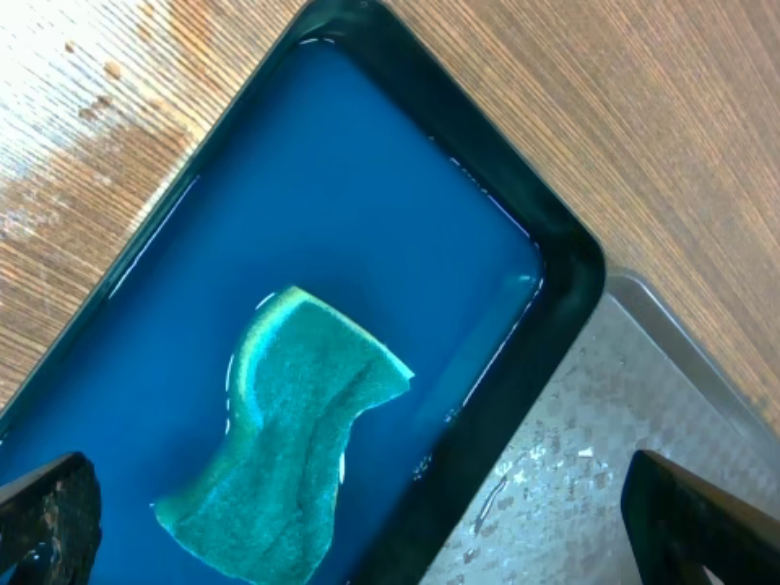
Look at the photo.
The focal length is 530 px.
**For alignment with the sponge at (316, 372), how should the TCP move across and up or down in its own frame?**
Left: 0.018 m, then down: 0.050 m.

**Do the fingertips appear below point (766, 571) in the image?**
No.

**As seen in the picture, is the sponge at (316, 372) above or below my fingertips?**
Above.

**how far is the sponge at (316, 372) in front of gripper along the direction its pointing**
0.106 m.

